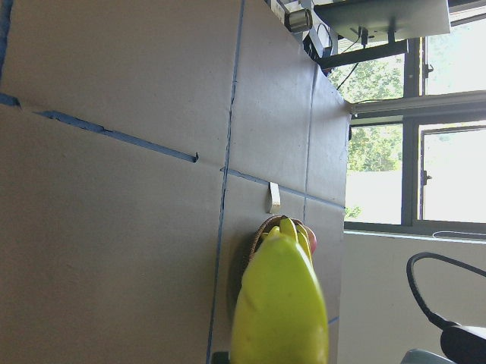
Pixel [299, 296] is 314 millimeters above the table.
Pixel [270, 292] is 303 millimeters above the table.
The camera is 378 millimeters above the table.
